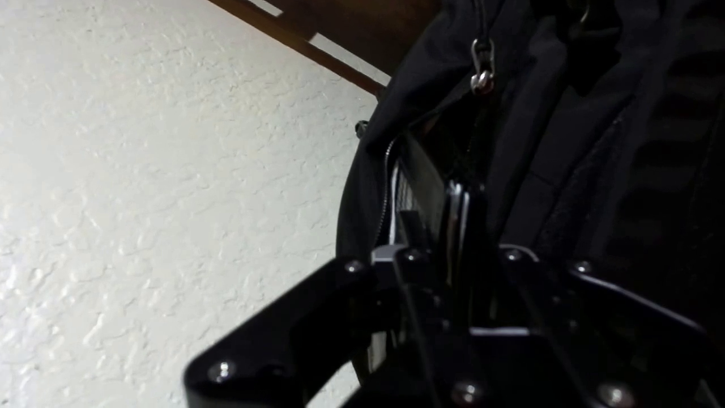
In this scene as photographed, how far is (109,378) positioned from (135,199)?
3.88 inches

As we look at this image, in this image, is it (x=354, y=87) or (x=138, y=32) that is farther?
(x=354, y=87)

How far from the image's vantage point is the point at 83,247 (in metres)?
0.199

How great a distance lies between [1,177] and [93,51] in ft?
0.436

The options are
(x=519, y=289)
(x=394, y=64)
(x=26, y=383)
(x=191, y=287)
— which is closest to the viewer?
(x=519, y=289)

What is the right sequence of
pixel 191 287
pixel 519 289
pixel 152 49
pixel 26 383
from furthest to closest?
pixel 152 49 > pixel 191 287 > pixel 26 383 > pixel 519 289

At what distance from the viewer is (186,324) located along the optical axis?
0.645 feet

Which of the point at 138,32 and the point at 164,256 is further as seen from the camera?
the point at 138,32

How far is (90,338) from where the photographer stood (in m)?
0.175

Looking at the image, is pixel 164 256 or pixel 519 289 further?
pixel 164 256

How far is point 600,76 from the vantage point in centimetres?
18.7

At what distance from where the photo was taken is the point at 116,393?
6.53 inches

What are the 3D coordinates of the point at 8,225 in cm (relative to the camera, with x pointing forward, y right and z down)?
(19.0, -16.3, 0.9)

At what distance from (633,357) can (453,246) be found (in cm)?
5.4

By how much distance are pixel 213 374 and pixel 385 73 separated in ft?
1.353

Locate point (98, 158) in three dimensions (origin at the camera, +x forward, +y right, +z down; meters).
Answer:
(0.236, -0.151, -0.026)

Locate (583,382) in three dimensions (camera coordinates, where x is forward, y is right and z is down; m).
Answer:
(0.072, 0.038, 0.031)

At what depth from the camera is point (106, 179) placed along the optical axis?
9.04 inches

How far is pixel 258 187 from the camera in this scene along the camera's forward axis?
0.280 meters

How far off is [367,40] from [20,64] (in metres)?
0.289

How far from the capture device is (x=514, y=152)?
0.609 feet

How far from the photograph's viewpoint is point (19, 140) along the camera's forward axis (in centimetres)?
22.1

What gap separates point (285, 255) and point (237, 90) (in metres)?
0.164
